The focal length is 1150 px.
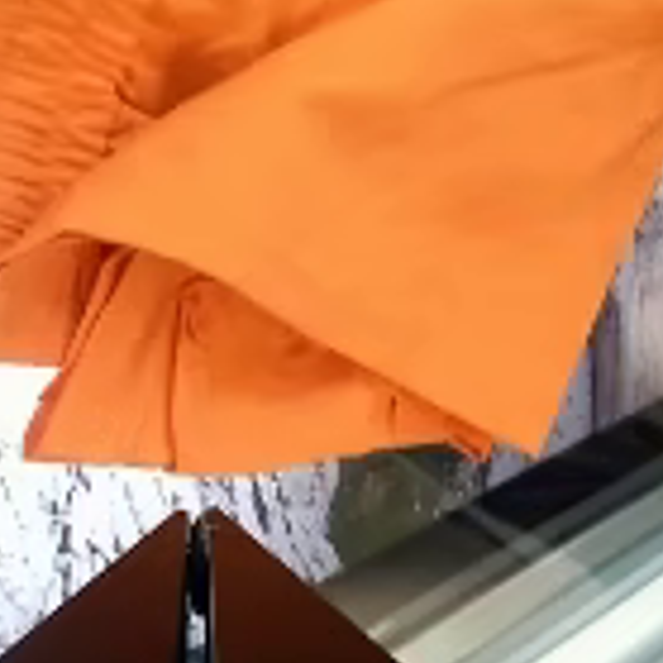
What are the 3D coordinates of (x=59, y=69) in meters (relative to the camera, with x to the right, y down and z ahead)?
(-0.080, -0.077, 0.342)

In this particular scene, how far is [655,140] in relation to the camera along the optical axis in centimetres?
48.8

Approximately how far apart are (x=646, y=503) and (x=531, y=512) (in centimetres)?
10.0

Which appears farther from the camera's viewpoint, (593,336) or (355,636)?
(593,336)

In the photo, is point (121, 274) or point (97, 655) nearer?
point (97, 655)

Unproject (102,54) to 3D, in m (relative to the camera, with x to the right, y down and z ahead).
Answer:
(-0.069, -0.083, 0.349)

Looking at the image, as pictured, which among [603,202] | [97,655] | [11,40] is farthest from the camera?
[603,202]

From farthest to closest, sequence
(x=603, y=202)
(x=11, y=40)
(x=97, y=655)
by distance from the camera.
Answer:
1. (x=603, y=202)
2. (x=11, y=40)
3. (x=97, y=655)

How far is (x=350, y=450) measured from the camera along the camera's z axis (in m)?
0.465

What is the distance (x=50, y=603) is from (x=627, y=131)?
300 mm

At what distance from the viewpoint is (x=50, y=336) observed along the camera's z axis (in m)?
0.384

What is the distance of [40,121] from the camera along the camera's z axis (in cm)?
34.4

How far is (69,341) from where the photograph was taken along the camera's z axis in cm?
38.9

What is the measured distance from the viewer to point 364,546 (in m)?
0.527

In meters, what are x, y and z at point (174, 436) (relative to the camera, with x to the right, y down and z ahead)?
(-0.057, 0.038, 0.417)

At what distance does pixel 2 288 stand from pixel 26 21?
83mm

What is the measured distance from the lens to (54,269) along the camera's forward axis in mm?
374

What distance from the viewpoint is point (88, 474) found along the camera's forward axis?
1.390ft

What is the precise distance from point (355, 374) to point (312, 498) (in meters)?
0.071

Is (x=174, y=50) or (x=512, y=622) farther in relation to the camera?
(x=512, y=622)

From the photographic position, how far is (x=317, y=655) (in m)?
0.114

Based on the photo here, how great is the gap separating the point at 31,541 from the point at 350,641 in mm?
323

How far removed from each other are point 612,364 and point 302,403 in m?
0.229
